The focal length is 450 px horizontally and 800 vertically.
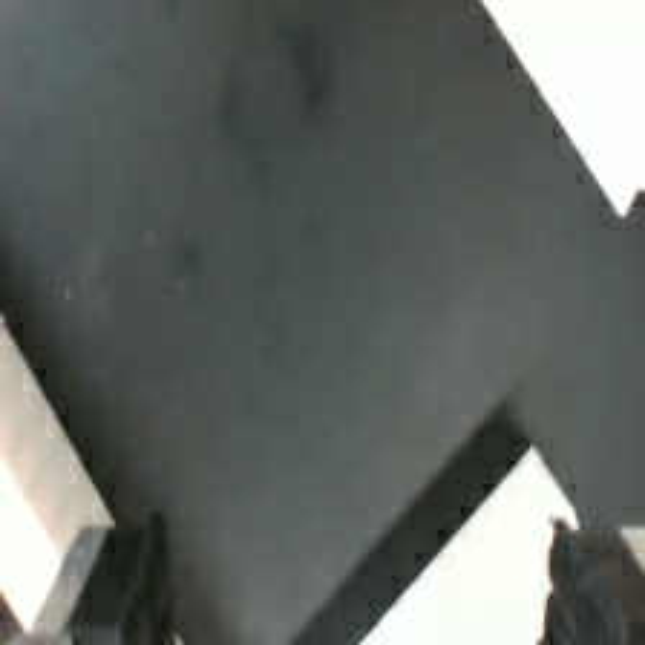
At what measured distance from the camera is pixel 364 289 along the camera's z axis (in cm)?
17.9

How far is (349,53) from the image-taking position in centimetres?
16.5

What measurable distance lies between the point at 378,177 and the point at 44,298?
12.8 centimetres

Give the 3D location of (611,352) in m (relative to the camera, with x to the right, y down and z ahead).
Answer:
(0.119, 0.008, 0.191)

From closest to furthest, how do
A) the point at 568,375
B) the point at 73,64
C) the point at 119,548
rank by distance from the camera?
the point at 119,548
the point at 73,64
the point at 568,375

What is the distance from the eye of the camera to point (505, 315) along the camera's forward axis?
0.606 feet

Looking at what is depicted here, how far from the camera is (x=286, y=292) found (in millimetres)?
177

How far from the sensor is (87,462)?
18.2 centimetres

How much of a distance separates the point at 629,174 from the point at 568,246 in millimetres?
26

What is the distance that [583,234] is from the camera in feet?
0.596

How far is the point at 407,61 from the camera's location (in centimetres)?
16.7

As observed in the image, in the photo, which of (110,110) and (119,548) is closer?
(119,548)

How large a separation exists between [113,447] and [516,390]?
16.5cm

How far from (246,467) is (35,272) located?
0.089 meters

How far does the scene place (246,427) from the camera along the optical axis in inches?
7.28

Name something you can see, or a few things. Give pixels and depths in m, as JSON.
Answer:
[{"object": "shell", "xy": [476, 562], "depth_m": 0.196}]

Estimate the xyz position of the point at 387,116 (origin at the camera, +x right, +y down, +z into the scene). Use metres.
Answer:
(0.022, -0.042, 0.169)

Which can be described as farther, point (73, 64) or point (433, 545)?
point (433, 545)
